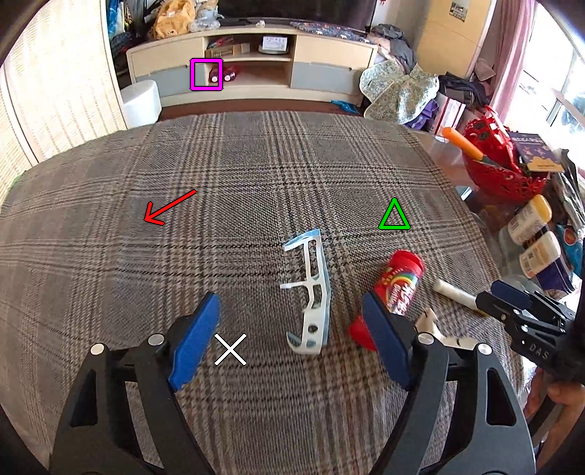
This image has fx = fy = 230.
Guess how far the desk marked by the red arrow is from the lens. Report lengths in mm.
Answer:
Approx. 204mm.
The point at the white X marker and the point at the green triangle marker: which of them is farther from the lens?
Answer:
The point at the green triangle marker.
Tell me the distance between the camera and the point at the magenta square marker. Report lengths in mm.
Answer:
Approx. 1010mm.
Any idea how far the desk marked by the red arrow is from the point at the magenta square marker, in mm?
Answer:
Approx. 1285mm.
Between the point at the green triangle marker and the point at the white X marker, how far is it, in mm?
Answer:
Approx. 224mm.
